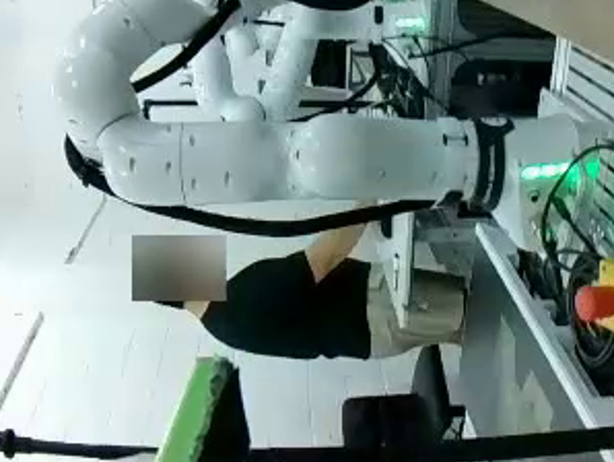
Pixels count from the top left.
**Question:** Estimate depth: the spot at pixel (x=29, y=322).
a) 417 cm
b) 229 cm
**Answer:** a) 417 cm

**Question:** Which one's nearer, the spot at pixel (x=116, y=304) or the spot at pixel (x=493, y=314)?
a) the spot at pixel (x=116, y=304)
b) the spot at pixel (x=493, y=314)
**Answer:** b) the spot at pixel (x=493, y=314)

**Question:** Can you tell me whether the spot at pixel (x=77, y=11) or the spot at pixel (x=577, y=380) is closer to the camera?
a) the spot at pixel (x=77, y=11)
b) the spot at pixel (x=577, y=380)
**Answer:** b) the spot at pixel (x=577, y=380)

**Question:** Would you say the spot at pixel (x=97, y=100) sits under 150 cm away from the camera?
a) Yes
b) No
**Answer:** a) Yes

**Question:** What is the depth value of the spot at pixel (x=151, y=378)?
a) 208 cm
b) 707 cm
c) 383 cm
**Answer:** c) 383 cm

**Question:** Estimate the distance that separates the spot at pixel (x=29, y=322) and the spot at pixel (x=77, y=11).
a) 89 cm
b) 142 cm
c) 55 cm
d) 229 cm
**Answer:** d) 229 cm

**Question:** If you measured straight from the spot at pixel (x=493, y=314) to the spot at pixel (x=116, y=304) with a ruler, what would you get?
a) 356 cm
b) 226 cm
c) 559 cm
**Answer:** a) 356 cm

